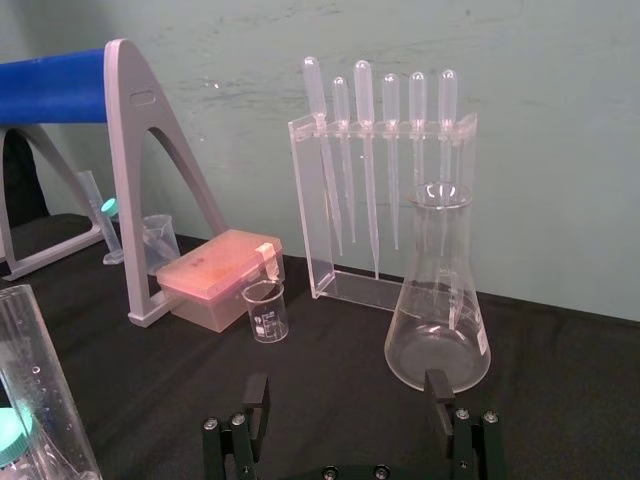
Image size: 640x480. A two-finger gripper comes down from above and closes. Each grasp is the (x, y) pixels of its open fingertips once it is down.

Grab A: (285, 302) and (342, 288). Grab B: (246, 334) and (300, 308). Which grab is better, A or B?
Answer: B

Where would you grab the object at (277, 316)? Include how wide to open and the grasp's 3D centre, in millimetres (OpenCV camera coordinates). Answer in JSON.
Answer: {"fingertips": [[238, 323], [299, 308]], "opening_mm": 60, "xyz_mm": [-53, 68, 384]}

